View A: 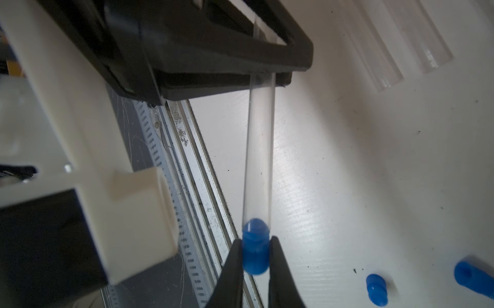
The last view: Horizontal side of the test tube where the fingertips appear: left
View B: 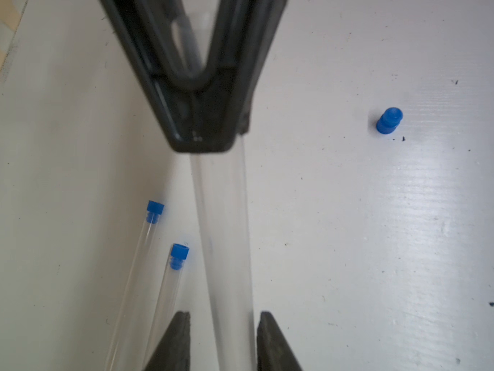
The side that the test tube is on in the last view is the left.
